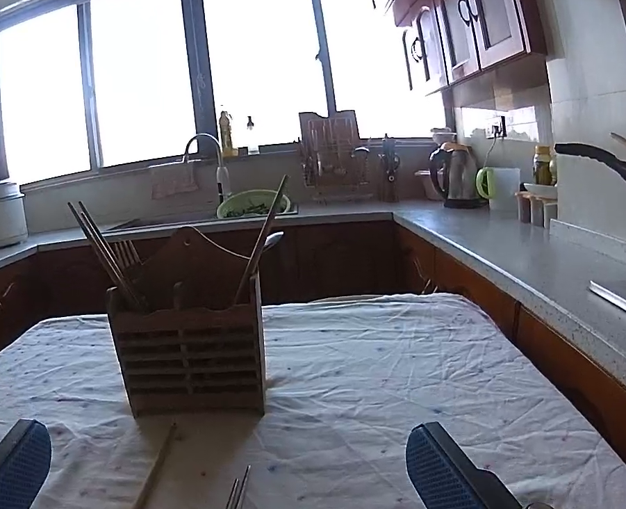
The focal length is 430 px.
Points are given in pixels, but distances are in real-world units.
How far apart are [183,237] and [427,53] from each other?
1609 millimetres

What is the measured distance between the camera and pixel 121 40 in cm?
207.5

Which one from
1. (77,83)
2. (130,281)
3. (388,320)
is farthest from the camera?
(77,83)

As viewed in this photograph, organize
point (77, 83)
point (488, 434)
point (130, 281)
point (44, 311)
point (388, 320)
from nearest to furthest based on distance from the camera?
point (488, 434) → point (130, 281) → point (388, 320) → point (44, 311) → point (77, 83)

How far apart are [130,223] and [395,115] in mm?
1473

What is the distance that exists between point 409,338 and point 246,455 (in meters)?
0.305

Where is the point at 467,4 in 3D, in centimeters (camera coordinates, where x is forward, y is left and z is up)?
(115.0, -53.4, 80.1)

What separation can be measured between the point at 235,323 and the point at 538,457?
1.000 feet

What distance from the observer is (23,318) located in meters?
1.376

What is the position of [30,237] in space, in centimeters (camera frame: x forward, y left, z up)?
(182.1, 140.3, 11.7)

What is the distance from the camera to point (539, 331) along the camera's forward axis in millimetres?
562

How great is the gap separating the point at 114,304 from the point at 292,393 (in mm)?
210

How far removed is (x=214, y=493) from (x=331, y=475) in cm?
9.5

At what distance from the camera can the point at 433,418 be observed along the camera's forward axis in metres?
0.383

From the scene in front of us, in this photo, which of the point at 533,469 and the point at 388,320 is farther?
the point at 388,320

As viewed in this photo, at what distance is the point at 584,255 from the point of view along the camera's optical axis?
0.779m

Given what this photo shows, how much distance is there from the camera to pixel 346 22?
6.934ft

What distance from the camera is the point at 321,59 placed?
7.006 ft

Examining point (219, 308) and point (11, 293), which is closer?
point (219, 308)

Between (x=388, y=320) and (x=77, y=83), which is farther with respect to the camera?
(x=77, y=83)

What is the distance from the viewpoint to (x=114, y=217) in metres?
2.050

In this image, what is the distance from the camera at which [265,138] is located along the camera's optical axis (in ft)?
7.181

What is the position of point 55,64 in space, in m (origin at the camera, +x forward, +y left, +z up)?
(2.053, 1.460, 1.202)
